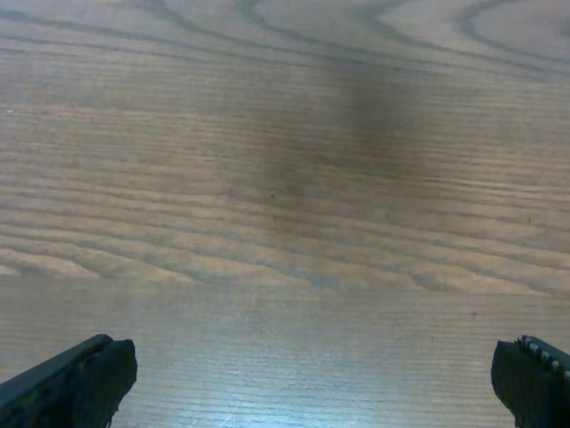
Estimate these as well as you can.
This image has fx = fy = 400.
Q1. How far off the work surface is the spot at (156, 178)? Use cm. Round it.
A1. 0

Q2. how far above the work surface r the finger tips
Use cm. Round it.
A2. 21

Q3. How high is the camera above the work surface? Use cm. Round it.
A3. 31

